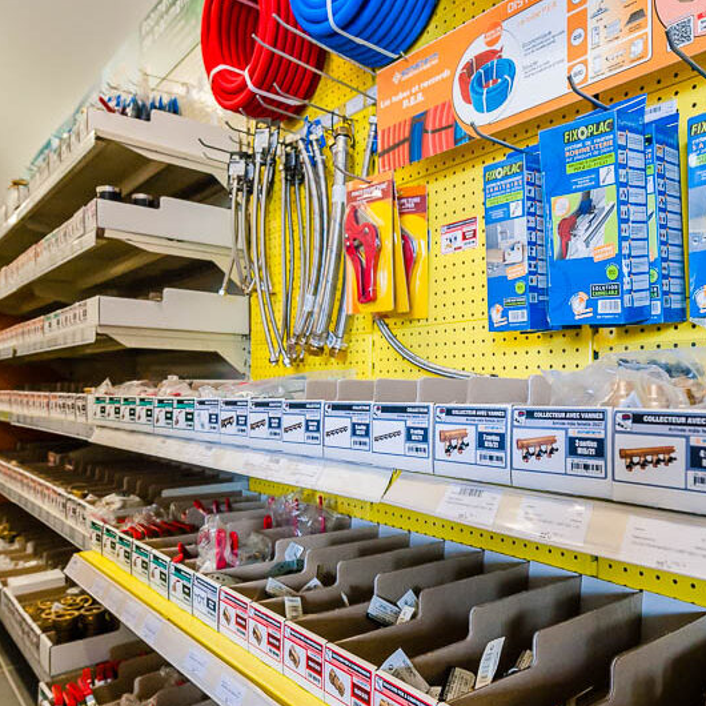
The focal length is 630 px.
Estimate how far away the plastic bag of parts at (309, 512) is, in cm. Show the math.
Edges: (273, 526), (340, 516)
Physical size ~ 19.9 cm
Size in pixels = sqrt((340 - 273)**2 + (526 - 516)**2) = 68 px
Distance from the camera = focal length * physical size / size in pixels = 630 * 19.9 / 68 = 184.4 cm
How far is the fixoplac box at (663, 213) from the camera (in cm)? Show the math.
Edges: (662, 104), (667, 323)
Physical size ~ 35.3 cm
Size in pixels = sqrt((667 - 662)**2 + (323 - 104)**2) = 219 px
Distance from the camera = focal length * physical size / size in pixels = 630 * 35.3 / 219 = 101.5 cm
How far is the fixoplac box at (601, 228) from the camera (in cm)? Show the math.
Edges: (591, 111), (599, 327)
Physical size ~ 35.3 cm
Size in pixels = sqrt((599 - 591)**2 + (327 - 111)**2) = 216 px
Distance from the camera = focal length * physical size / size in pixels = 630 * 35.3 / 216 = 103.0 cm
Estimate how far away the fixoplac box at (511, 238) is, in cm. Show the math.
Edges: (511, 152), (518, 331)
Physical size ~ 34.3 cm
Size in pixels = sqrt((518 - 511)**2 + (331 - 152)**2) = 179 px
Distance from the camera = focal length * physical size / size in pixels = 630 * 34.3 / 179 = 120.7 cm
